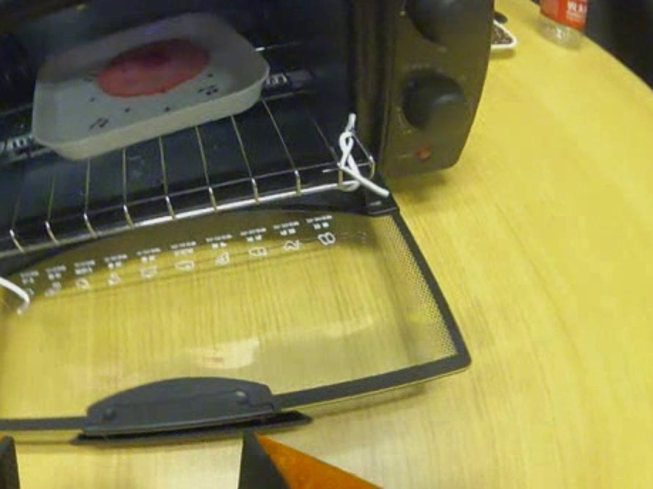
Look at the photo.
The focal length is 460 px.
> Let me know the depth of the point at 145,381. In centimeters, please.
Approximately 22.4 centimeters.
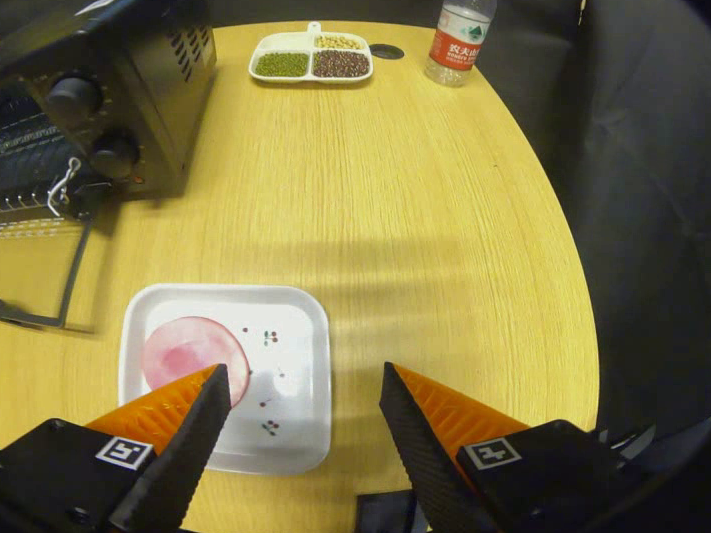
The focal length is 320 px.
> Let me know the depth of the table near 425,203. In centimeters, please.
Approximately 26.8 centimeters.
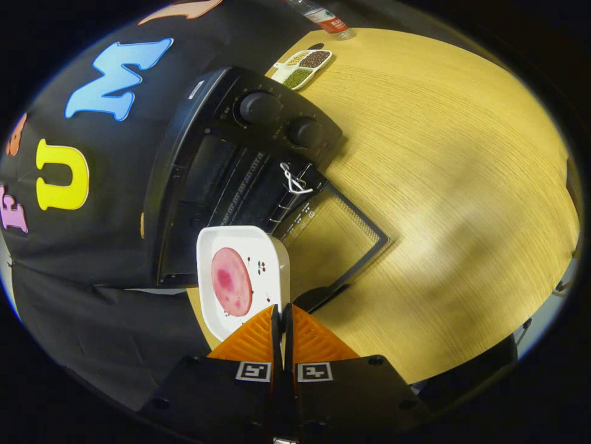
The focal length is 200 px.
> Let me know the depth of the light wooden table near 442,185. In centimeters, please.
Approximately 17.0 centimeters.
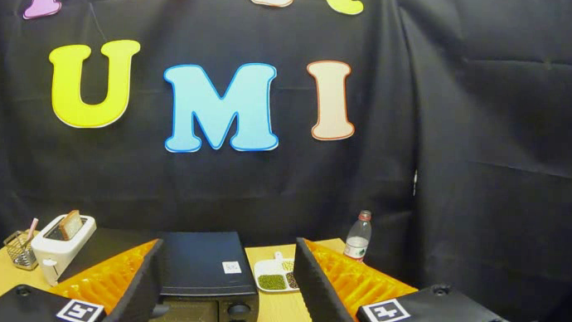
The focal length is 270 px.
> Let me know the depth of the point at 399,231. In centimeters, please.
Approximately 100.1 centimeters.
